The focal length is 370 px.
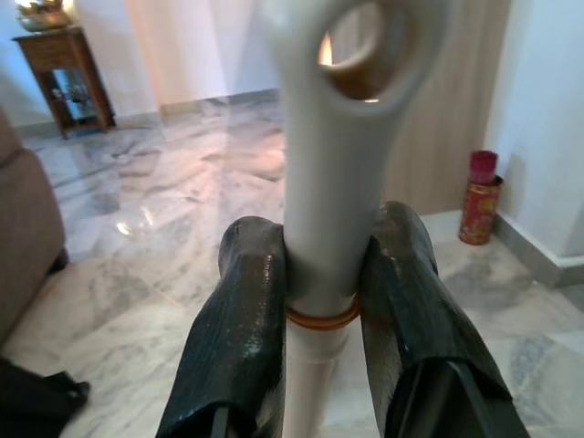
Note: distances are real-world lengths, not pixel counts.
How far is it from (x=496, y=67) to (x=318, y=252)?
131.2cm

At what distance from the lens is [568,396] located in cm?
85.1

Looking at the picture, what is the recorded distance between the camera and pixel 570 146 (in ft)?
3.051

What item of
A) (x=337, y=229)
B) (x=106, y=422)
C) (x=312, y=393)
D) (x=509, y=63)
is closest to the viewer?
(x=337, y=229)

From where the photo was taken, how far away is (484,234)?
1238mm

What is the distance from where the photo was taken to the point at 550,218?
1.035m

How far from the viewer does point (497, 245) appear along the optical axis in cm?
125.1

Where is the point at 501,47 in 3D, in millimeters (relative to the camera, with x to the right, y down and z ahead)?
(616, -503, 1108)

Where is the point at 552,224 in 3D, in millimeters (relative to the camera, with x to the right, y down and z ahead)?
(718, 23, 1035)

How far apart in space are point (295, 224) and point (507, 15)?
1.285 meters

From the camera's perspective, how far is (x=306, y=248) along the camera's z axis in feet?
0.263

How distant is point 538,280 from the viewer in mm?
1099

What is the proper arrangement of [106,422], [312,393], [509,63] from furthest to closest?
[509,63] → [106,422] → [312,393]

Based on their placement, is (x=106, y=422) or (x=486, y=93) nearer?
(x=106, y=422)

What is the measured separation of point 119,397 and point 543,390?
1.030 metres

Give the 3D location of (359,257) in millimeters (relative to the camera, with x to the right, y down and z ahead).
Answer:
(14, 9, 84)

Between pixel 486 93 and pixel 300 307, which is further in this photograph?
pixel 486 93

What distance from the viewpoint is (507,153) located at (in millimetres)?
1176

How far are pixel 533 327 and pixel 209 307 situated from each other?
1.146 metres

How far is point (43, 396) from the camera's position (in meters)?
0.863

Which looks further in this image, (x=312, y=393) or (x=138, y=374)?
(x=138, y=374)

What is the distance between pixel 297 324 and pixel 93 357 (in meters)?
1.177

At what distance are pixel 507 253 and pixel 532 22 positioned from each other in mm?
677
